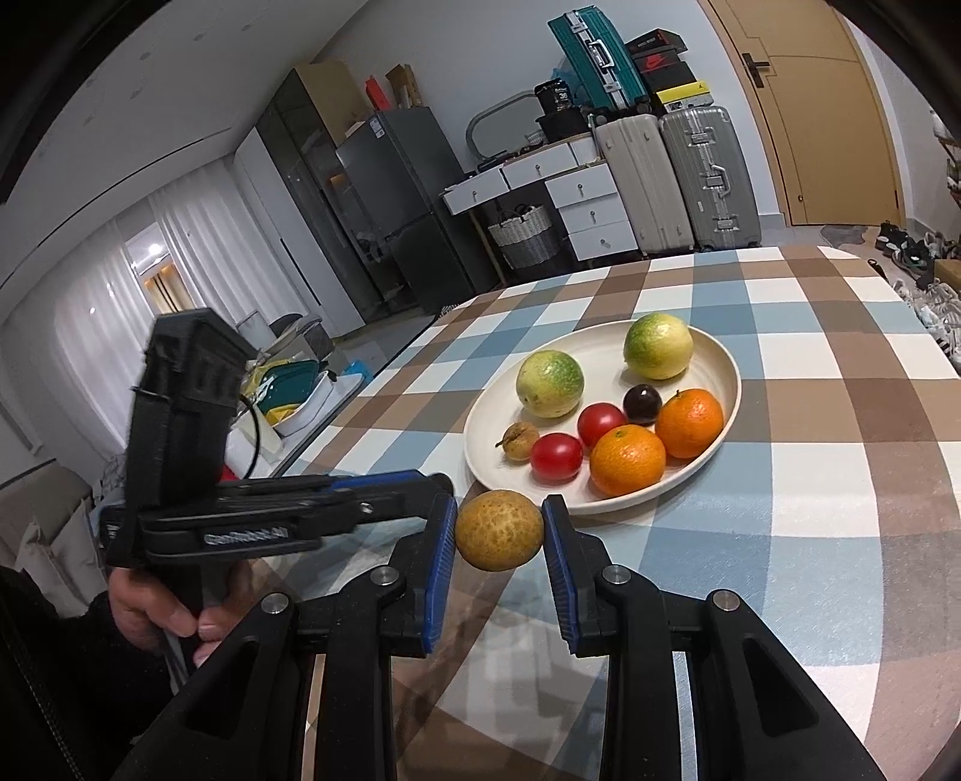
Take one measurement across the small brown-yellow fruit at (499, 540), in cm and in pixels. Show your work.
Real span ≈ 2.7 cm
Edge pixels: (499, 489), (499, 571)
Span in the image = 571 − 489 = 82 px
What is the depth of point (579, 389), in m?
0.257
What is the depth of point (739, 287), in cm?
32.3
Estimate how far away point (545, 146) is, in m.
1.488
